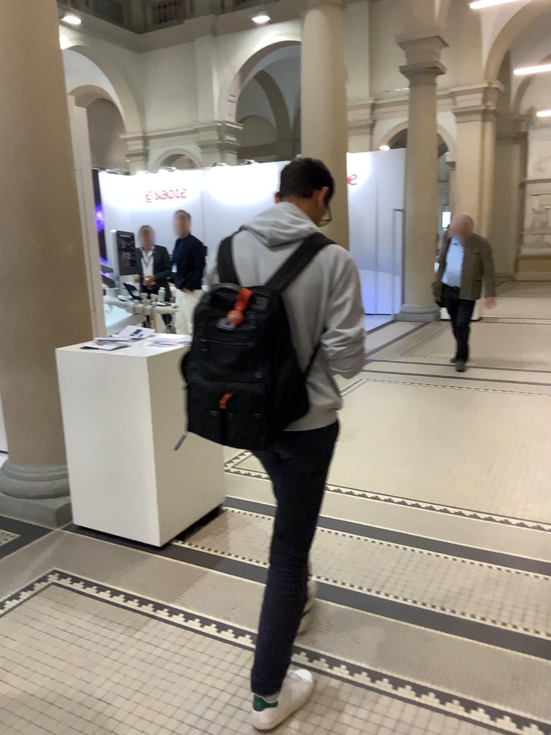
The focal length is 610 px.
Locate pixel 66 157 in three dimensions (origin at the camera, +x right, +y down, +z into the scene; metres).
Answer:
(-1.14, -1.12, 3.31)

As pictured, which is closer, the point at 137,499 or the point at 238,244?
the point at 238,244

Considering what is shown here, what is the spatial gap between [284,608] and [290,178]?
4.42ft

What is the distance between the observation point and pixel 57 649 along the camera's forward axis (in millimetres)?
2338

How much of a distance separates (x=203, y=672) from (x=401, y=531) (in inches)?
53.7

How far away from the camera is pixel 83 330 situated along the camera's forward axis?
351cm

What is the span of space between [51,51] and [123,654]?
293cm

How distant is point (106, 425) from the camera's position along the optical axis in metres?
3.06

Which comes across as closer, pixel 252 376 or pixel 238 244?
pixel 252 376

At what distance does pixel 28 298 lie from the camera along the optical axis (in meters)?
3.32

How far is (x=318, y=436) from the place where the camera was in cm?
183

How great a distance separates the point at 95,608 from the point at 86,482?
78cm

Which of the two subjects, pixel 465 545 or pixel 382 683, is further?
pixel 465 545

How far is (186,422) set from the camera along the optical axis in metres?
1.73

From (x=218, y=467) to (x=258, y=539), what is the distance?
507 millimetres

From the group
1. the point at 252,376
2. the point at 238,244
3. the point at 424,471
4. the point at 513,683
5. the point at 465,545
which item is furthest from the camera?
the point at 424,471

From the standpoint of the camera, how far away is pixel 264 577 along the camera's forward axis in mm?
2605

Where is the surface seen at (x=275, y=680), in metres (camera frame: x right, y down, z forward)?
(0.00, 0.99, 1.92)

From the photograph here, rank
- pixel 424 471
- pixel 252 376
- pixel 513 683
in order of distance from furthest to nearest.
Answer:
pixel 424 471, pixel 513 683, pixel 252 376

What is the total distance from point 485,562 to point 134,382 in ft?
6.09

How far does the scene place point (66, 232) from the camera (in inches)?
133

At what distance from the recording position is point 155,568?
9.44 ft

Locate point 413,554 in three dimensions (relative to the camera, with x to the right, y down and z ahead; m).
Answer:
(0.66, 0.91, 2.94)
